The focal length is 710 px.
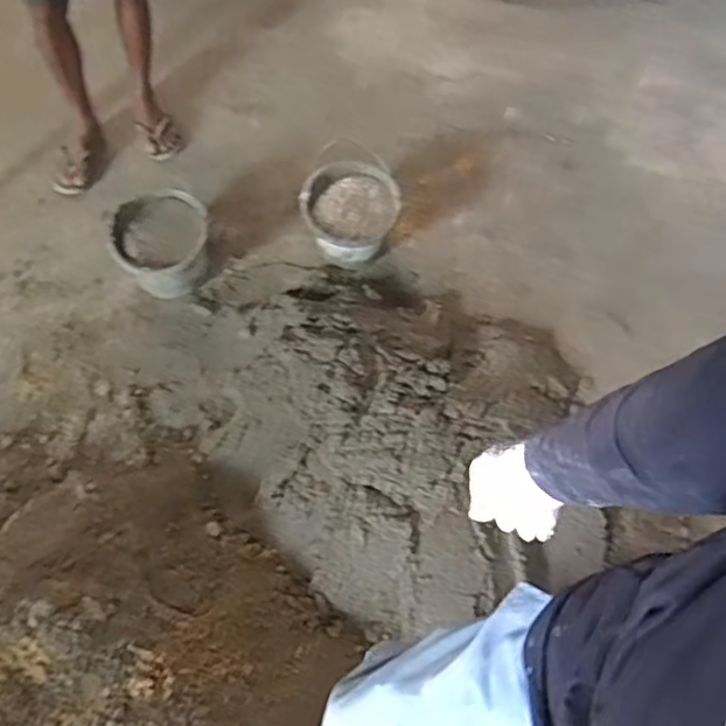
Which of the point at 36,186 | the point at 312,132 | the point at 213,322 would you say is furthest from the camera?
the point at 312,132

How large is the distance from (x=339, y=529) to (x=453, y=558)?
21.6cm

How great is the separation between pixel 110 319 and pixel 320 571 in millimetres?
816

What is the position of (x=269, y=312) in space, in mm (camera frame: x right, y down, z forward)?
(-218, -118, 1654)

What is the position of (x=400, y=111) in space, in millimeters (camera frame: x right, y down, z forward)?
(111, -740, 2102)

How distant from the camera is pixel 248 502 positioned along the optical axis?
1395 mm

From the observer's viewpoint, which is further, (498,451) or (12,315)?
(12,315)

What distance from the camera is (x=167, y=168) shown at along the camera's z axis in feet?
6.378

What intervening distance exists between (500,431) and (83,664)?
2.803 ft

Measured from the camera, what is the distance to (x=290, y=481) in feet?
4.499

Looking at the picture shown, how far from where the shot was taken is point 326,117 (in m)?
2.059

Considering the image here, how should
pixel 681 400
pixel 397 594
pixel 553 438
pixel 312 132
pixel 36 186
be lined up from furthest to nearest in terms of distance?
pixel 312 132
pixel 36 186
pixel 397 594
pixel 553 438
pixel 681 400

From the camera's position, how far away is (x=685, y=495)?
0.493 meters

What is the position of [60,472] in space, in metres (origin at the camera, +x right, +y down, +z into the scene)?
(-0.620, 0.223, 1.460)

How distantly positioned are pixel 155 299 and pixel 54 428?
15.20 inches

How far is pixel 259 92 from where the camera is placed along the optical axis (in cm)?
210.5

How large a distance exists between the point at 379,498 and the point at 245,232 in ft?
2.836

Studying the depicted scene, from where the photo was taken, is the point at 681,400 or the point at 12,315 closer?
the point at 681,400

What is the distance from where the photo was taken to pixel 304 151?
6.619 feet

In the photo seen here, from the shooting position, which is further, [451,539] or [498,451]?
[451,539]

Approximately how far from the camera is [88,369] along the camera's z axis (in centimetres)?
161.3

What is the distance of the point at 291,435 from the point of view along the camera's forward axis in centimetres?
141.5

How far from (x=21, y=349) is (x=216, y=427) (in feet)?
1.718
